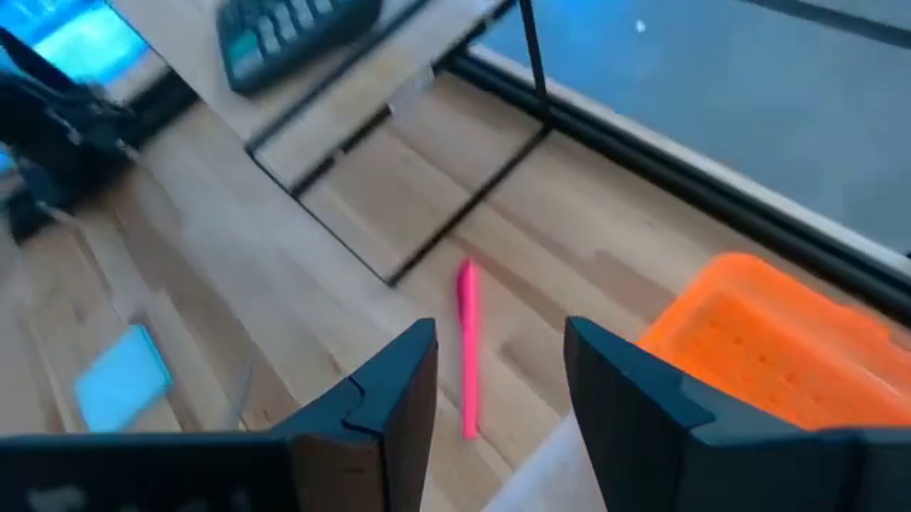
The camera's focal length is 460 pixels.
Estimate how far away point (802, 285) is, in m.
0.28
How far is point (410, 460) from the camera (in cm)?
7.4
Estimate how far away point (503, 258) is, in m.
0.38
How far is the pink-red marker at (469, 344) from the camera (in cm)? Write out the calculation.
Actual size ≈ 13.7 cm
Edge pixels: (466, 259), (473, 438)
Size in the image = √((473 − 466)² + (438 − 259)²) = 179 px
Distance = focal length × actual size ÷ size in the image = 460 × 13.7 ÷ 179 = 35.2 cm
